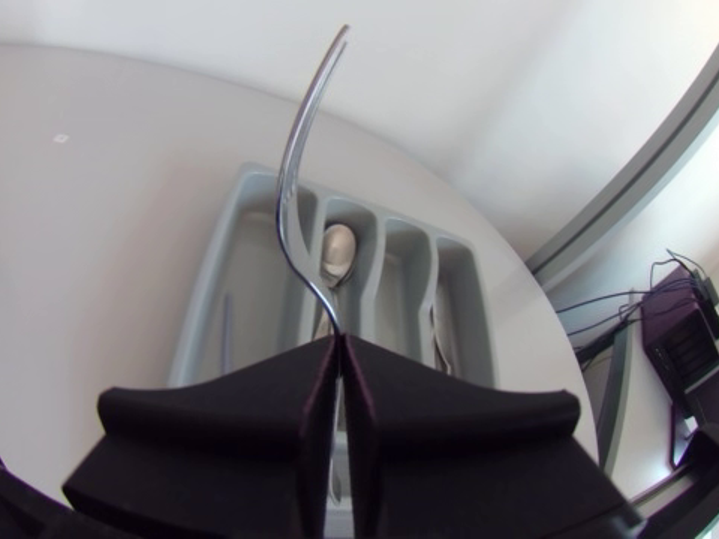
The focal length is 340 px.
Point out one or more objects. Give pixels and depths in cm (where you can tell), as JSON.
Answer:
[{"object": "fork", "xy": [288, 168]}, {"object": "spoon", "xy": [334, 246], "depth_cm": 34.5}, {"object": "organizer", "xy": [226, 256]}]

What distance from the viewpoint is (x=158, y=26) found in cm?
40.4

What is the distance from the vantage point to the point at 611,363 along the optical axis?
2.299 feet

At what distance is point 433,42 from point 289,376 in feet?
1.904

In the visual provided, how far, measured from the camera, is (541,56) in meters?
0.460

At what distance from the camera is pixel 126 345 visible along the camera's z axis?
22.2 centimetres

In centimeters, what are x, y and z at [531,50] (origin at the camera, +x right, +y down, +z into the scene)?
(31.1, -38.2, 45.5)

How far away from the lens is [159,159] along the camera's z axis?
0.340 meters

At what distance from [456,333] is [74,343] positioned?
0.377 metres

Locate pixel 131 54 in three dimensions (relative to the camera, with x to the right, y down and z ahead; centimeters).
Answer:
(-42.5, -39.9, 43.4)

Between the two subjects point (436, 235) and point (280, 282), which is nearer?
point (280, 282)

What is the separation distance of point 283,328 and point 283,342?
1.4 centimetres

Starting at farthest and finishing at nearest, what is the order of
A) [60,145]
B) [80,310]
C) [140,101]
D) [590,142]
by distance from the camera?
[590,142], [140,101], [60,145], [80,310]

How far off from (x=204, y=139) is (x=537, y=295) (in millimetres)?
564

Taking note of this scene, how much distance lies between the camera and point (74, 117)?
30.7 cm

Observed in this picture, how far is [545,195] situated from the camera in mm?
717

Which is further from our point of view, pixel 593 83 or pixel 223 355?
pixel 593 83

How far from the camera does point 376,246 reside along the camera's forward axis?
33.3 centimetres
